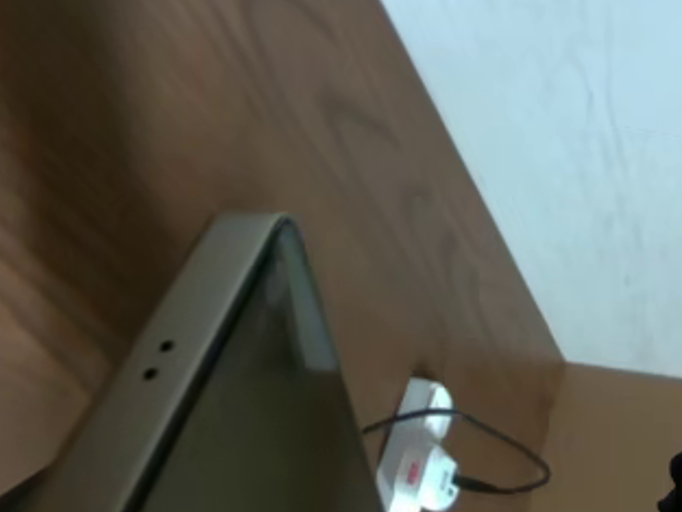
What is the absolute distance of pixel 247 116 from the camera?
439 mm

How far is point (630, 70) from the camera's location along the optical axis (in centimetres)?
51.5

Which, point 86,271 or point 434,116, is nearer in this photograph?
point 86,271

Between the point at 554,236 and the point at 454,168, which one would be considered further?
the point at 554,236

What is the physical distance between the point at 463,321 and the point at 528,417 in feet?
0.945

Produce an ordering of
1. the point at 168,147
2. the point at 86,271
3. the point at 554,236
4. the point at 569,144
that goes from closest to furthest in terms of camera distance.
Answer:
1. the point at 86,271
2. the point at 168,147
3. the point at 569,144
4. the point at 554,236

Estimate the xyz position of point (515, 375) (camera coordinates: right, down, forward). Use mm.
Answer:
(224, 153, 891)

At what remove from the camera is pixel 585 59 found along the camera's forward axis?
52.4 cm

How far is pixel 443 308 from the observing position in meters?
0.696

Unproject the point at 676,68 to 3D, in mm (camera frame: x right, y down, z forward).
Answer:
(248, -139, 496)

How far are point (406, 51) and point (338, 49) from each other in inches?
3.88

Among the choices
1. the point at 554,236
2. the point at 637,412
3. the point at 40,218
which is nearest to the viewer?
the point at 40,218

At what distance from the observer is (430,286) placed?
0.668 m

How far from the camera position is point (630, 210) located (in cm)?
67.6

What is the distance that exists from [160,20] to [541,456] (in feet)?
2.754

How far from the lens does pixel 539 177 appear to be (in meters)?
0.682

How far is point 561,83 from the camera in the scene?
1.823 ft

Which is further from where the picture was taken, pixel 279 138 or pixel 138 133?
pixel 279 138

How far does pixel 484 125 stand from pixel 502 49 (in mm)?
104

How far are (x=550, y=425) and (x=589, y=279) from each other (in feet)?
0.949

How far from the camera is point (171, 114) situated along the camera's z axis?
391 mm

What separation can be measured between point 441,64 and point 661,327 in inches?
19.61

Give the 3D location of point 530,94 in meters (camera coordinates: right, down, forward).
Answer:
(0.160, -0.136, 0.583)
